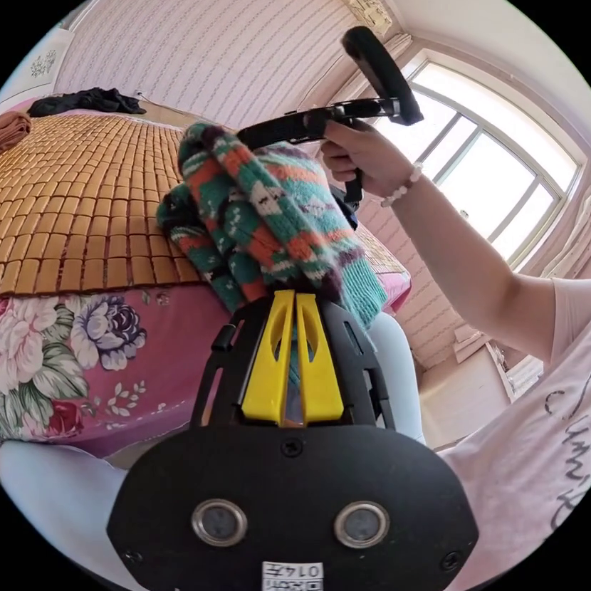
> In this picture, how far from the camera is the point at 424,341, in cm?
About 176.7cm.
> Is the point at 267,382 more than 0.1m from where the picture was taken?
No.
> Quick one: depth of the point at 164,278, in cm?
About 20.5cm.
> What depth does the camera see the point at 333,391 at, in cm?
About 6.7cm.
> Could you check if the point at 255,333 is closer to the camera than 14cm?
Yes.
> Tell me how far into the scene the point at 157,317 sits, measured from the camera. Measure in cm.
About 17.8cm.
